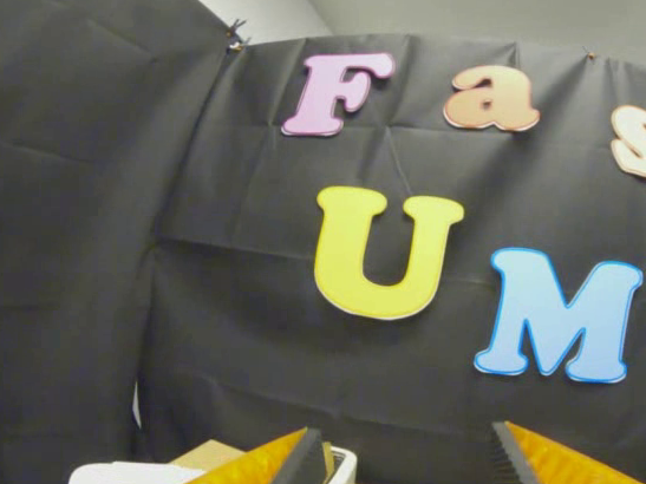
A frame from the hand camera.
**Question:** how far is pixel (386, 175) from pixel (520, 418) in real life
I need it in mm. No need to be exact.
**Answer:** Straight-line distance, pixel (520, 418) to pixel (386, 175): 755 millimeters.

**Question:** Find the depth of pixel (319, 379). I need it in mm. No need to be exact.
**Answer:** Pixel (319, 379) appears at a camera distance of 876 millimeters.

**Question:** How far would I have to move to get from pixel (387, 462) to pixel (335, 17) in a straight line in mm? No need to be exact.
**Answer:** Pixel (387, 462) and pixel (335, 17) sit about 3053 millimeters from each other.

